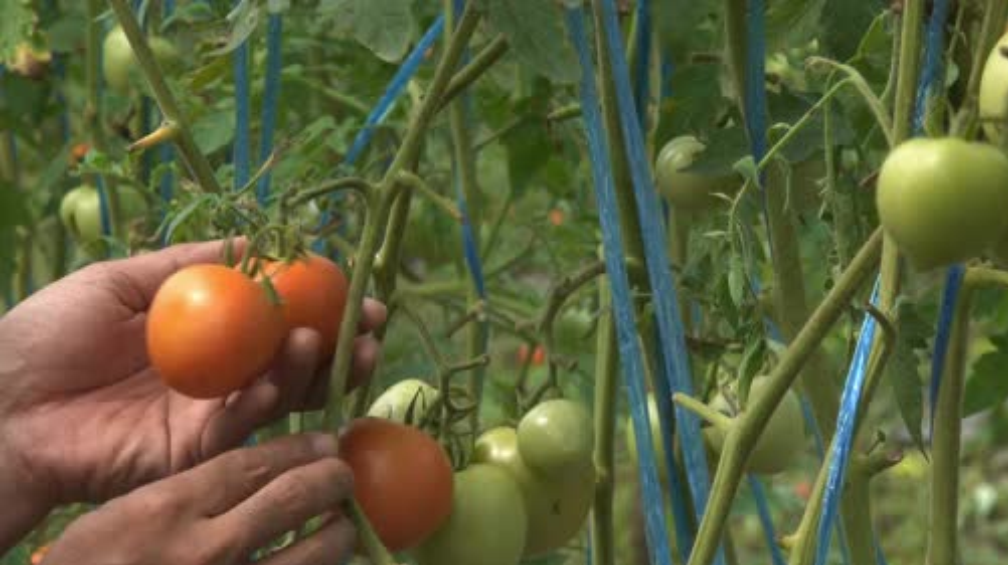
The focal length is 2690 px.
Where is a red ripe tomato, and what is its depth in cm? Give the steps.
Location: (212, 330)
Endpoints: (149, 356), (274, 304)
Size in pixels = sqrt((274 - 149)^2 + (356 - 304)^2) = 135 px
True size: about 6.2 cm
Depth = focal length * true size / size in pixels = 2690 * 6.2 / 135 = 123.5 cm
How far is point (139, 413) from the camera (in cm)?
150.5
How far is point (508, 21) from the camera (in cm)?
126.5
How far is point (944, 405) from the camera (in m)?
1.354
